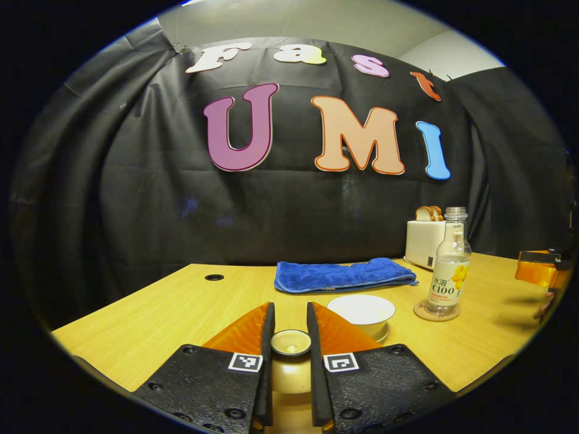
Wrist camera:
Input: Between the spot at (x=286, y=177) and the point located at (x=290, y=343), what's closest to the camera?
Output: the point located at (x=290, y=343)
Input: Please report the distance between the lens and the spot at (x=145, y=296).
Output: 0.273 m
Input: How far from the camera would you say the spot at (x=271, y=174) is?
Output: 0.556 m
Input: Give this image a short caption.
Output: Gripper at a wooden tabletop
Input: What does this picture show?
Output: A fisheye view of a gripper with two fingers over a wooden table that holds a bottle, a folded blue towel, a toaster with bread and some small dishes, with colourful letters on a black curtain behind.
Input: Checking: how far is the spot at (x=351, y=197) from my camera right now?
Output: 0.570 m
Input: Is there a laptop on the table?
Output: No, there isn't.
